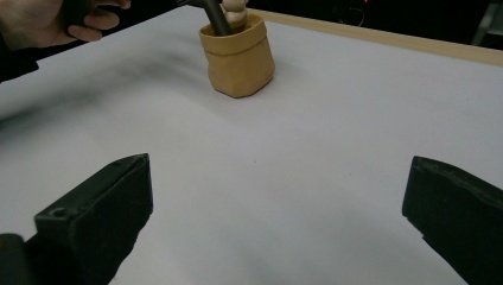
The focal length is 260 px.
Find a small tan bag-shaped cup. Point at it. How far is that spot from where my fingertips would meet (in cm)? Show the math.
Where the fingertips would meet: at (271, 157), depth ≈ 11.2 cm
Small tan bag-shaped cup: at (237, 54), depth ≈ 28.1 cm
Ahead = object depth − fingertip depth = 28.1 − 11.2 = 16.9 cm
Right of the fingertips ≈ -2.3 cm
Down from the fingertips ≈ -10.3 cm
Distance = √(ahead² + right² + down²) = √(16.9² + (-2.3)² + (-10.3)²) = 19.9 cm
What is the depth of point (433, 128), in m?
0.236
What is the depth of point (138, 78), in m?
0.397
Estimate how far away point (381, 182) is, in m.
0.203
